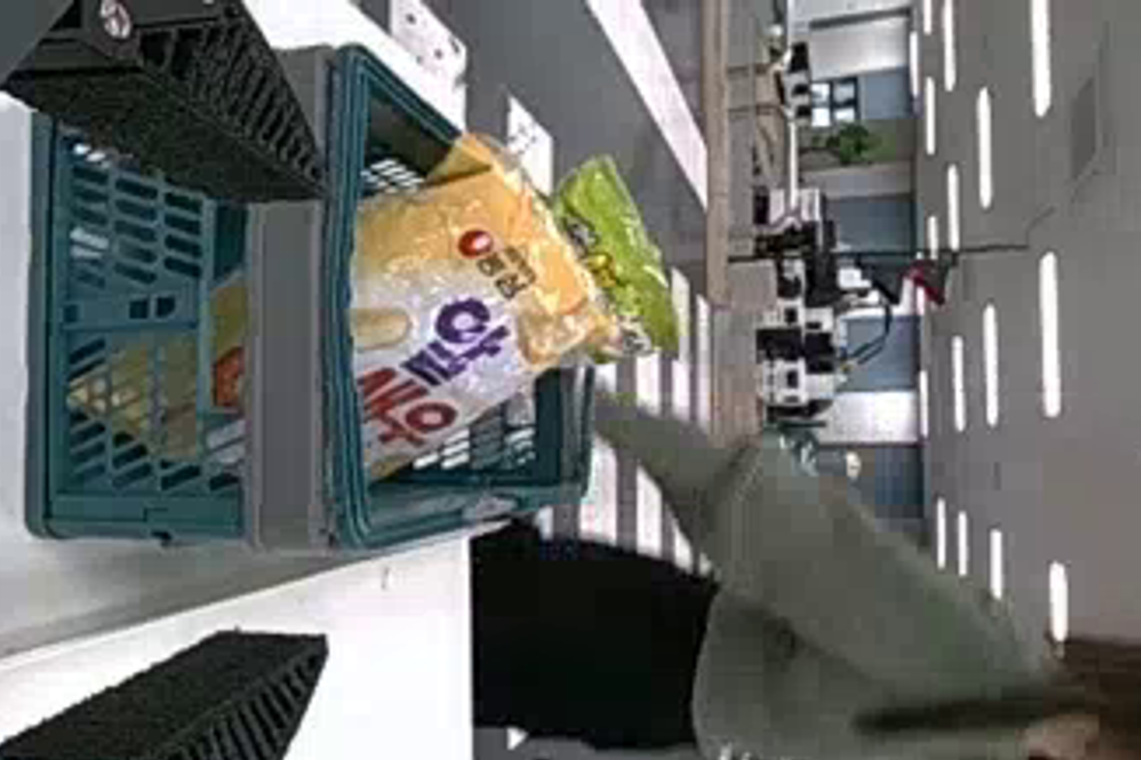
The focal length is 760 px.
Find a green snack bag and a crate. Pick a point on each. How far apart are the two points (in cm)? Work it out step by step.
Green snack bag: at (596, 208), depth ≈ 41.8 cm
Crate: at (169, 464), depth ≈ 32.4 cm
Difference in the image plane ≈ 22.7 cm
Depth difference = 41.8 - 32.4 = 9.4 cm
Total distance = √(difference in the image plane² + depth difference²) = √(22.7² + 9.4²) = 24.6 cm
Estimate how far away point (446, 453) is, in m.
0.60
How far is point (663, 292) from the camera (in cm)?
48.3
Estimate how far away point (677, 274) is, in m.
5.30
